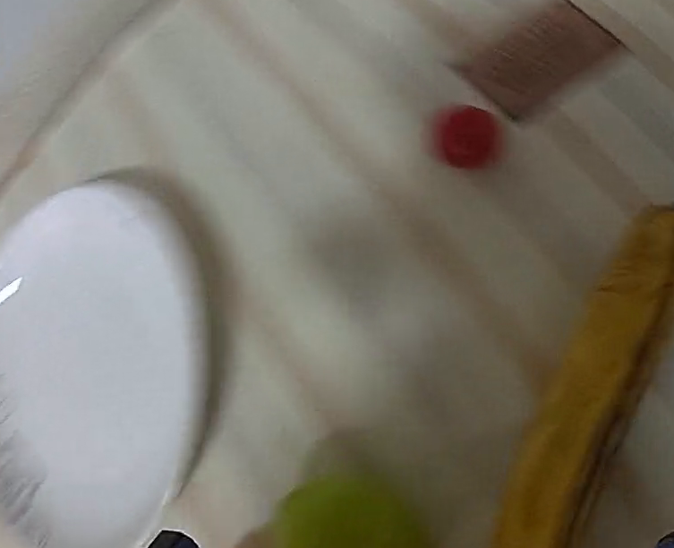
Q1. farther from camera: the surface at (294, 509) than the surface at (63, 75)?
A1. Nope

